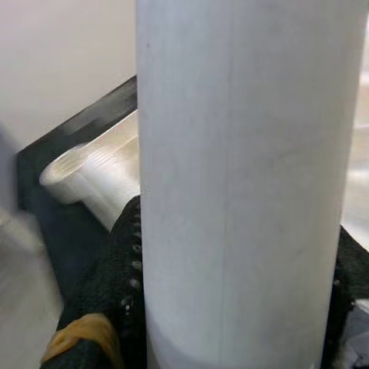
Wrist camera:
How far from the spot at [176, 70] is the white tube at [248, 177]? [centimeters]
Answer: 2.3 cm
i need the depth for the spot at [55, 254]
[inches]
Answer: 11.7 in
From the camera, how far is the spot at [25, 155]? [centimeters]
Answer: 52.1 cm
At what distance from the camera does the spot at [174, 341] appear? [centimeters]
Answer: 5.7 cm
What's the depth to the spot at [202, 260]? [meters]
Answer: 0.054 m
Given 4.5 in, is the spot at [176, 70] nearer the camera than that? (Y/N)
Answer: Y
